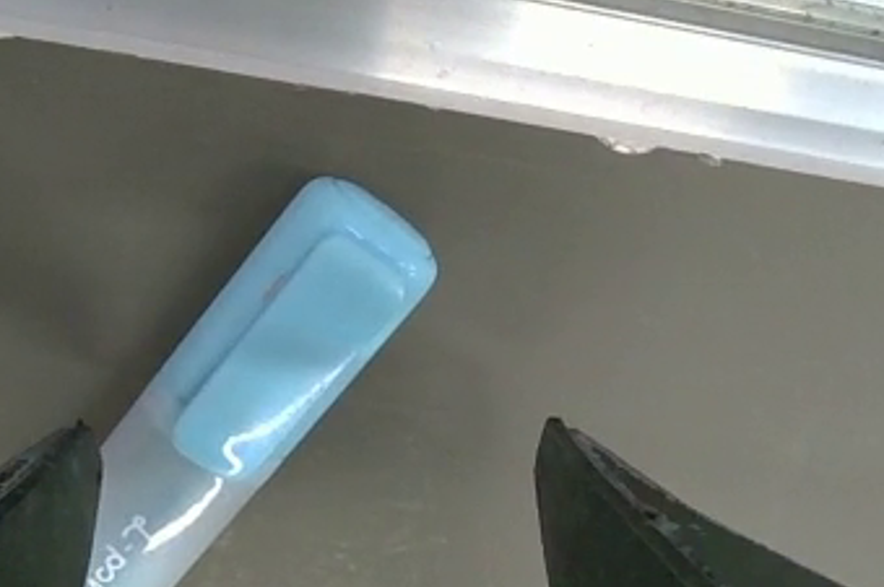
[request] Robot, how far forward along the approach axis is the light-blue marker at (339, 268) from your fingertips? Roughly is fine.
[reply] 2 centimeters
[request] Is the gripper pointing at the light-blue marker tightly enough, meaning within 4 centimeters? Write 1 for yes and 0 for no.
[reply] 1
